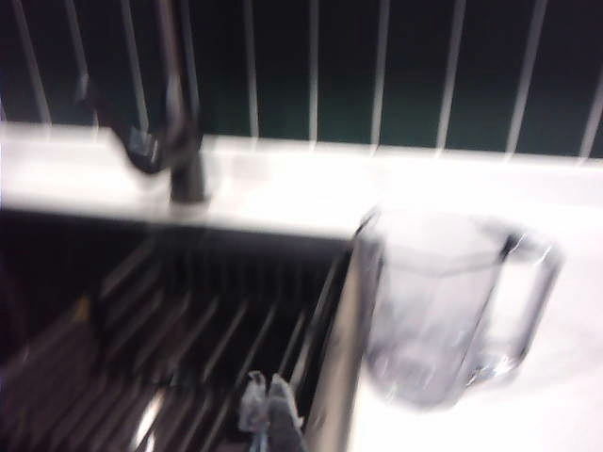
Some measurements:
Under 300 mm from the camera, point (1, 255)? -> Nope
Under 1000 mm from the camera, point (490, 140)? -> Yep
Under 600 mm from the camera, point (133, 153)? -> Yep
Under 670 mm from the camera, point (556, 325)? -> Yep
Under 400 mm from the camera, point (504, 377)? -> Yep
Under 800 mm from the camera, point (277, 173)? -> Yep
